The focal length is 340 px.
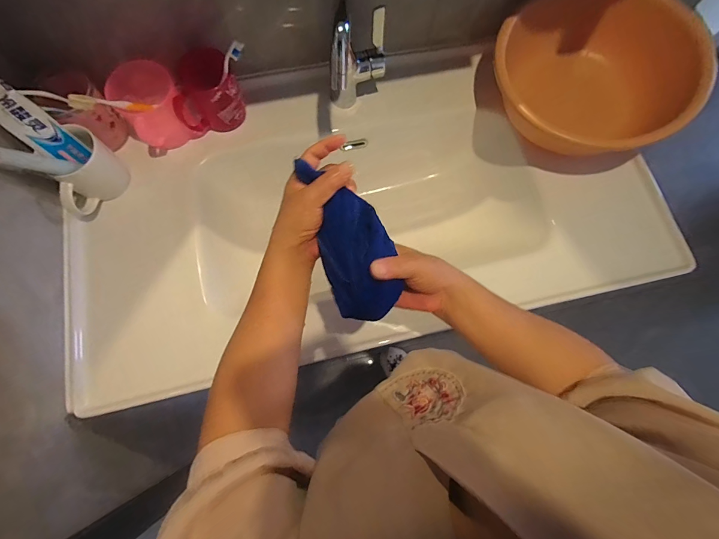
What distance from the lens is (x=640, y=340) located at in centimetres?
158.4

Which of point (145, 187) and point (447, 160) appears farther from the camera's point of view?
point (447, 160)

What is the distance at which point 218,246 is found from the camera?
1.936ft

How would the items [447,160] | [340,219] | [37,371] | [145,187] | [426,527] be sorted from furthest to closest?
[447,160]
[145,187]
[37,371]
[340,219]
[426,527]

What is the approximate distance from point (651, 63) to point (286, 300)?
719 mm

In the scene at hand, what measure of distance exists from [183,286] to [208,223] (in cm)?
12.1

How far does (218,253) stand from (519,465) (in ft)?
1.723

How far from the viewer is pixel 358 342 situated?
19.74 inches

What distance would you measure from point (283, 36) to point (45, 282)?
55.5cm

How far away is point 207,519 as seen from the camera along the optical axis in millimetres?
239

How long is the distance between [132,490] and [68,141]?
55.4 cm

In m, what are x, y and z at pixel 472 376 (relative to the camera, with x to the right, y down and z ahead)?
(0.115, 0.109, 0.344)

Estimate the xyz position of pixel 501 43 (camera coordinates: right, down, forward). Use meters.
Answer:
(0.236, -0.375, 0.562)

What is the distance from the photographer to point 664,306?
1.471m

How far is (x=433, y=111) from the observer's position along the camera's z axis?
2.163 ft

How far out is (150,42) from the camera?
564 millimetres

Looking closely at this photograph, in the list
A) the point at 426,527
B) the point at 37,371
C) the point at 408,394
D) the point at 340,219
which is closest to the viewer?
the point at 426,527

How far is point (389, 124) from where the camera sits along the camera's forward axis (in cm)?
68.3

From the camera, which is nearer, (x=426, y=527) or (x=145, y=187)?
(x=426, y=527)

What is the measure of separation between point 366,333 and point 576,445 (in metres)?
0.311

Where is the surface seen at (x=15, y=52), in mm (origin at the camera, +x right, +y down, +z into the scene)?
(-450, -284, 442)

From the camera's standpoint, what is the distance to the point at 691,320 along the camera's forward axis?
4.687 ft

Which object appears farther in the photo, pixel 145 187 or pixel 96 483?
pixel 145 187
